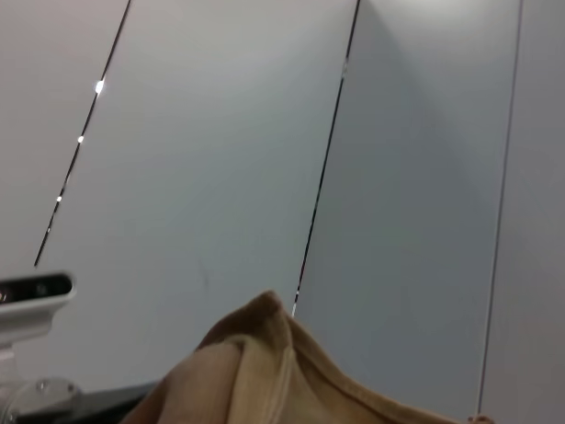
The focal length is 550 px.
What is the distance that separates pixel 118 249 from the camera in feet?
2.619

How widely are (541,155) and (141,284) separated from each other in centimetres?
55.1

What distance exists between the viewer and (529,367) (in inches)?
21.44

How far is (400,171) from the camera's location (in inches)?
31.56

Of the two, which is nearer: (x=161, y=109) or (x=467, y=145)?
(x=467, y=145)

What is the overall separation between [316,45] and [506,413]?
69.7 centimetres

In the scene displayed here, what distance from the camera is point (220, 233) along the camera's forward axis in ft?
2.883

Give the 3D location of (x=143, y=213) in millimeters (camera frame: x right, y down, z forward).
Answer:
(-204, 3, 822)

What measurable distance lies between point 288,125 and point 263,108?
0.053m

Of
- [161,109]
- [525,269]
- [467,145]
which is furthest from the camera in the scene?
[161,109]

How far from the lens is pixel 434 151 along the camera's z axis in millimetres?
753

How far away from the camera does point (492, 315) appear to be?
0.600 meters

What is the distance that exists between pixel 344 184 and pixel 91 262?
0.408 m

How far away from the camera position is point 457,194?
2.273 ft

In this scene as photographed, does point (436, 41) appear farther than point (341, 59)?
No

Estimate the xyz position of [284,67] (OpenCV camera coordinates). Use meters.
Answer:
(0.003, -0.251, 0.972)

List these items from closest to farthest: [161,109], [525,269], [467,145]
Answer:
[525,269], [467,145], [161,109]

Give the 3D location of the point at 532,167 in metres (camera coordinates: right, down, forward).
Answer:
(0.273, -0.048, 0.609)

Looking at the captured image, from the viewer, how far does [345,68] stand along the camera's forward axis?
1.020 meters

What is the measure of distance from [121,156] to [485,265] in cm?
52.0

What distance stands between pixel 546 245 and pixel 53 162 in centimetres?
62.4

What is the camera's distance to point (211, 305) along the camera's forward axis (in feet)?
2.812
